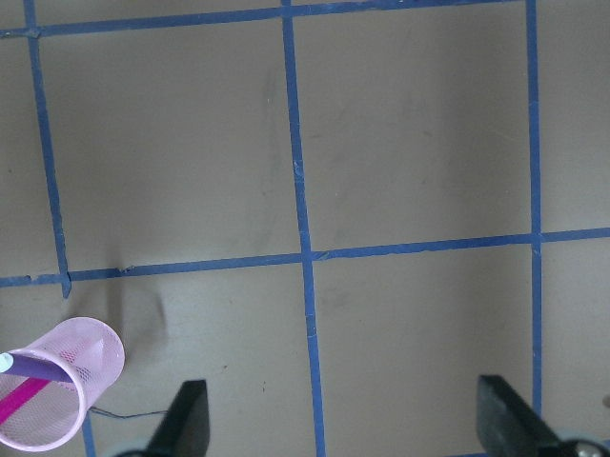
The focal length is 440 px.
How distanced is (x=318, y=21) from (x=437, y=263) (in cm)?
26.7

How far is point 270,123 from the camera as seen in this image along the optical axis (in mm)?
436

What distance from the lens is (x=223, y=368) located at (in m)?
0.466

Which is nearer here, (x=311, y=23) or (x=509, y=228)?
(x=311, y=23)

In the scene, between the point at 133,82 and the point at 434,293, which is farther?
the point at 434,293

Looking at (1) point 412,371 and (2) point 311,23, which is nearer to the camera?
(2) point 311,23

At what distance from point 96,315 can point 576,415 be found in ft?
1.723

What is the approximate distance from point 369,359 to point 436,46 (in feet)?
1.064

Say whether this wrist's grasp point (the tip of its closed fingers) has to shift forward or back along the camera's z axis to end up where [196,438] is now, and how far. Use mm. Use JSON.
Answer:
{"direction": "back", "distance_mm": 29}

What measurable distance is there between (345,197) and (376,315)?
128 mm

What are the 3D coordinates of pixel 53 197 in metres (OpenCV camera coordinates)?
(-0.251, -0.031, 0.439)

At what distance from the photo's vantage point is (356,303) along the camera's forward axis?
46.1 centimetres

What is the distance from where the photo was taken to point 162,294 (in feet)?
1.490

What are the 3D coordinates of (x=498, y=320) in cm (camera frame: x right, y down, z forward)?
(20.1, 9.7, 46.8)

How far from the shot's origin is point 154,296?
0.454m

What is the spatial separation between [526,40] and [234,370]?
44.5cm

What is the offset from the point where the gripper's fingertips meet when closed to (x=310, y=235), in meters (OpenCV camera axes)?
(-0.009, -0.050, 0.291)

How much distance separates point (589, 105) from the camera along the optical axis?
1.452 ft

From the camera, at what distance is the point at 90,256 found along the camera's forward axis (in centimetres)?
44.7

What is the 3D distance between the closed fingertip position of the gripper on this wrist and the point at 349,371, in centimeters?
32.6

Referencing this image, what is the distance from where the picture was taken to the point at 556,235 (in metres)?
0.458

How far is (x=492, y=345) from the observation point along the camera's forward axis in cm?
47.1

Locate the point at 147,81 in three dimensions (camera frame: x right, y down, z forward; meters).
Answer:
(-0.154, -0.142, 0.428)

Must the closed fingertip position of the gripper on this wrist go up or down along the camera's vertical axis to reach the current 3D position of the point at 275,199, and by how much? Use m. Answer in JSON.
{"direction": "up", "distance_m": 0.087}

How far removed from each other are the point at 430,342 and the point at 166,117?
35.4 cm
